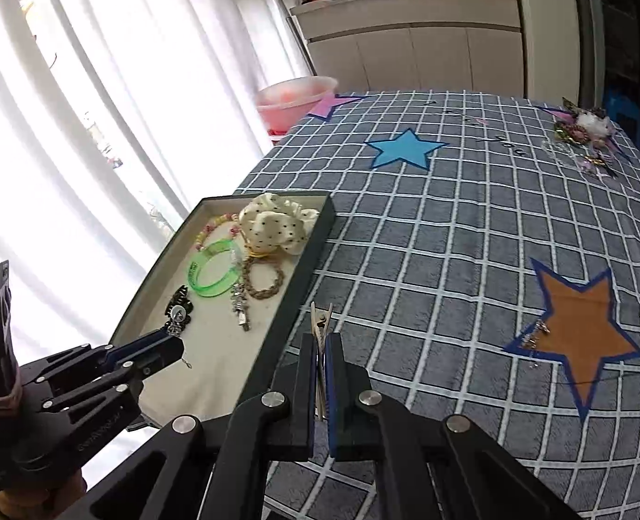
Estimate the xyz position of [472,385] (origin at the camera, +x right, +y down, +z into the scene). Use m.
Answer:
(0.115, 0.093, 0.178)

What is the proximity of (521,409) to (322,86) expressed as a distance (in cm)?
134.8

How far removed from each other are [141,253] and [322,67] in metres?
1.355

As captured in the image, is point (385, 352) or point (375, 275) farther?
point (375, 275)

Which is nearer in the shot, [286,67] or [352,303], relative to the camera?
[352,303]

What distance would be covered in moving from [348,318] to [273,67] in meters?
1.402

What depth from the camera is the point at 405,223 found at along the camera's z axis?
0.995 feet

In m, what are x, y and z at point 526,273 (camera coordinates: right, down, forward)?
(0.195, 0.011, 0.220)

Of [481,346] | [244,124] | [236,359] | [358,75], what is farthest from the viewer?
[358,75]

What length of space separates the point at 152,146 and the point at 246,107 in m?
0.428

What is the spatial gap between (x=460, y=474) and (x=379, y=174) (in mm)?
369

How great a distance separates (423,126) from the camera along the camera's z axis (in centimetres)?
43.5

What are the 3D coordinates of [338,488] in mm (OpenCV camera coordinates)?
(14, 164, 158)

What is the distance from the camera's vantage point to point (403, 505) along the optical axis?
0.128 feet

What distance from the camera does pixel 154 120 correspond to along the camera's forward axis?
0.662 meters

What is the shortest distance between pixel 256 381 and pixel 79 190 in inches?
23.62

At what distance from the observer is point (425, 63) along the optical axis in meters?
1.143

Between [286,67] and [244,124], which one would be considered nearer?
[244,124]

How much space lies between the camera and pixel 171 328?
0.946ft

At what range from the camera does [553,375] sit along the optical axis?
0.156 metres

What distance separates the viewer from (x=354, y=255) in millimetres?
294

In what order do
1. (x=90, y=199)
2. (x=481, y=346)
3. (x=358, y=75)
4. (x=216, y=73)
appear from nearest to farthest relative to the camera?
1. (x=481, y=346)
2. (x=90, y=199)
3. (x=216, y=73)
4. (x=358, y=75)

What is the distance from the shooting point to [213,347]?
0.866 ft
